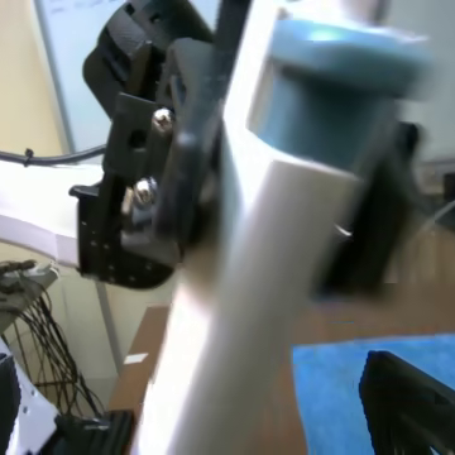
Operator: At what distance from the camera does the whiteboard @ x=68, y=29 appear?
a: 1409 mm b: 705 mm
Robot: a
